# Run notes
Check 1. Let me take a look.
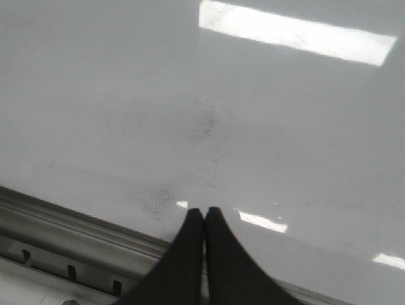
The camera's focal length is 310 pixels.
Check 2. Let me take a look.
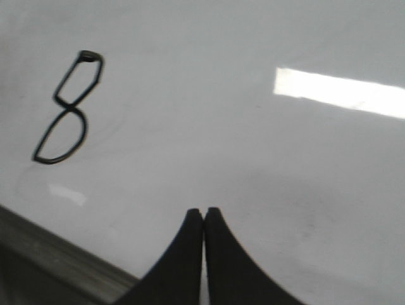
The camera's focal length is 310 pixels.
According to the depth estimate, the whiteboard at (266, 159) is 7.1 inches from the camera.
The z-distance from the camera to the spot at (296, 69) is 7.5 inches.
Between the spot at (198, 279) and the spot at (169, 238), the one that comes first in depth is the spot at (198, 279).
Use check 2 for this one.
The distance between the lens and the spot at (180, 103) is 8.1 inches.
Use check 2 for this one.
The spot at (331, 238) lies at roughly 6.3 inches from the camera.
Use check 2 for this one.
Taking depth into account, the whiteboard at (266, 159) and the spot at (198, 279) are 4.6 inches apart.
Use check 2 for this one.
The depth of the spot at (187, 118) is 7.9 inches.
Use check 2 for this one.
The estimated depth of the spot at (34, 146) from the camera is 8.9 inches.
